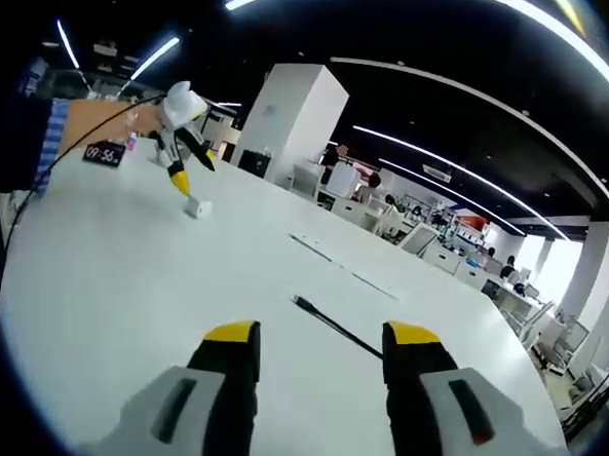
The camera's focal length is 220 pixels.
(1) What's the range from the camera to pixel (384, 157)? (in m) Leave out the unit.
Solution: 4.842
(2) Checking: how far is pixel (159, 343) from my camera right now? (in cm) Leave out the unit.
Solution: 12.9
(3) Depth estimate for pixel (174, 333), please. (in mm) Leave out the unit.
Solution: 148
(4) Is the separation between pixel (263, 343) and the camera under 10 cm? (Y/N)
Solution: N
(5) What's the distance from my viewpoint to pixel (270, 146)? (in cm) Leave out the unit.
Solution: 304.7
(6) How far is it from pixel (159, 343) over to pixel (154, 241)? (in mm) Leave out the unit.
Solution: 177
